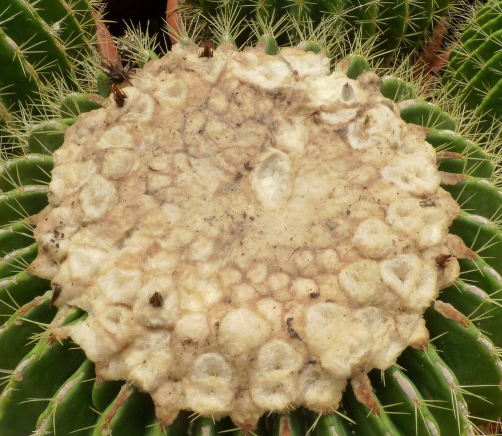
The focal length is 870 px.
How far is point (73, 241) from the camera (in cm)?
53.0
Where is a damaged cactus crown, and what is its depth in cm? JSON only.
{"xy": [246, 234], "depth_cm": 52.4}
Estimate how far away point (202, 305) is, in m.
0.504
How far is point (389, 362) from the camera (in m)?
0.504
